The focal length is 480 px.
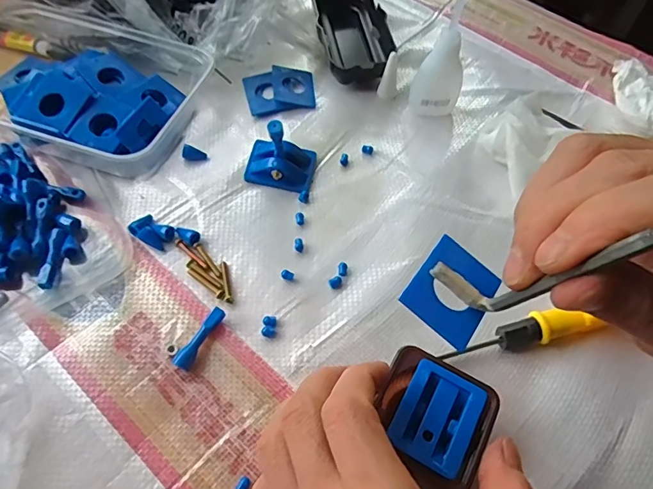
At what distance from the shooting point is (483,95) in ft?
1.228

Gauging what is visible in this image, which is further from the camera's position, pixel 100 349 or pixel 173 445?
pixel 100 349

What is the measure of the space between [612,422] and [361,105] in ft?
0.849

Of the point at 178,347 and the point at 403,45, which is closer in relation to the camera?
the point at 178,347

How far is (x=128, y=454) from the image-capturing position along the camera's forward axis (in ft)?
0.772

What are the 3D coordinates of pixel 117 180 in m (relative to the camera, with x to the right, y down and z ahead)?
(-0.139, -0.043, 0.319)

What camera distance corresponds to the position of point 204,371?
257 mm

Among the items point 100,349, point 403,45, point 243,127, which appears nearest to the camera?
point 100,349

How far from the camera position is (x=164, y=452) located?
0.236 metres

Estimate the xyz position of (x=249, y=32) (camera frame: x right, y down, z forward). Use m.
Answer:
(-0.055, -0.151, 0.343)

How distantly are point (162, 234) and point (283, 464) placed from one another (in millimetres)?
164

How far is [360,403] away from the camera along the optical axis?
0.180m

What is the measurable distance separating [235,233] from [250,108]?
110 millimetres

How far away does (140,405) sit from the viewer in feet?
0.809

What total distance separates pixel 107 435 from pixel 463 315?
0.600 ft

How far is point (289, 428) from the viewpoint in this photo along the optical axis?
19.1 cm

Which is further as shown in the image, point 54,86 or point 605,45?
point 605,45

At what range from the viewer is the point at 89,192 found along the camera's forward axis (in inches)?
12.36

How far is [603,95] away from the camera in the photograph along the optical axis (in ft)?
1.239

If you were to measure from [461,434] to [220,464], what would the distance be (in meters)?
0.116

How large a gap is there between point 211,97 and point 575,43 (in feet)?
1.017

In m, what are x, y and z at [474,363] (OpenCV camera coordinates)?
(0.080, 0.065, 0.261)

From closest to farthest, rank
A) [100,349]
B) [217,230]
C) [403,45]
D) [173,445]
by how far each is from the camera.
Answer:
[173,445], [100,349], [217,230], [403,45]
